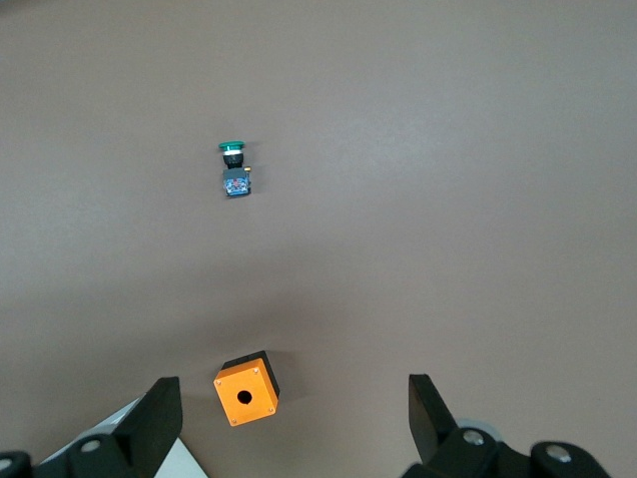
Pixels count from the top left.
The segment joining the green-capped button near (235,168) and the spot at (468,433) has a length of 514mm.
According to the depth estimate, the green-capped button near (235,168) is 566mm from the camera.
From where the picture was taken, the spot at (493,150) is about 578mm away.
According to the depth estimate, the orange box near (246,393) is 577mm from the camera.
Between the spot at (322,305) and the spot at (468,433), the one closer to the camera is the spot at (468,433).
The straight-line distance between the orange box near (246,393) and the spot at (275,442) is 138mm.
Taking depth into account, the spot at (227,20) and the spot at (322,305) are 447mm apart.
